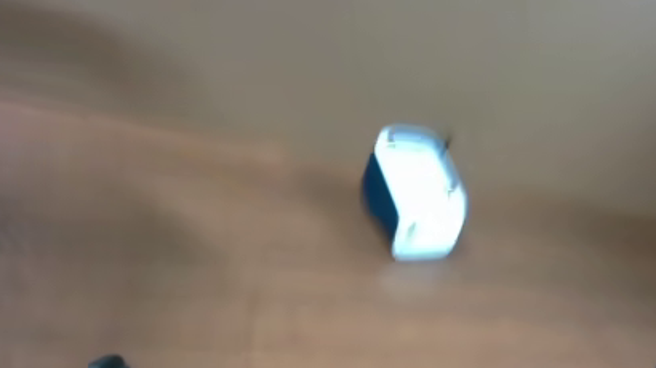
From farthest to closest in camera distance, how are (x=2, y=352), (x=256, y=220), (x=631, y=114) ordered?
(x=631, y=114) > (x=256, y=220) > (x=2, y=352)

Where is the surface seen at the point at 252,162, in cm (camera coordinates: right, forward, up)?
(-8.8, 63.8, 2.5)

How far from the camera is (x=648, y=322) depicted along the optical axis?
22.92 inches

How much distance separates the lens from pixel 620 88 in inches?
27.95

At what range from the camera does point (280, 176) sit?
629 millimetres

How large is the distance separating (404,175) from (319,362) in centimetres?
22.9

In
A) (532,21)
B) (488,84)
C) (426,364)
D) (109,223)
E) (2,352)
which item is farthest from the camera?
(488,84)

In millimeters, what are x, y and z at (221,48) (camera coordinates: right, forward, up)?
(-119, 619, 154)

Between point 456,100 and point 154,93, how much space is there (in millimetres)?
379

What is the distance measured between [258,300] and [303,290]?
0.144 feet

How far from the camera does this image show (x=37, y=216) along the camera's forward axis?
0.472 meters

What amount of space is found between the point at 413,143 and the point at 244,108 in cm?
21.6

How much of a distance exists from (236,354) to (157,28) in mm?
375

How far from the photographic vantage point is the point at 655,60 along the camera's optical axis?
0.689m

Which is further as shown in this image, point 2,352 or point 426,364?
point 426,364

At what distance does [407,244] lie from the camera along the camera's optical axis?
0.554m

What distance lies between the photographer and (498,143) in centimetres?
74.0

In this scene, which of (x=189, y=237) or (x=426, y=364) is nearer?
(x=426, y=364)

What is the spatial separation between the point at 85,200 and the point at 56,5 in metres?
0.217

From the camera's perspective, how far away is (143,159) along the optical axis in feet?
1.918

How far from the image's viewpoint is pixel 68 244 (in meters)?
0.456

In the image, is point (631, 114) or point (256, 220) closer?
point (256, 220)

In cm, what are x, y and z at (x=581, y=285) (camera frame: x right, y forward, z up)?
(31.6, 60.9, -12.7)
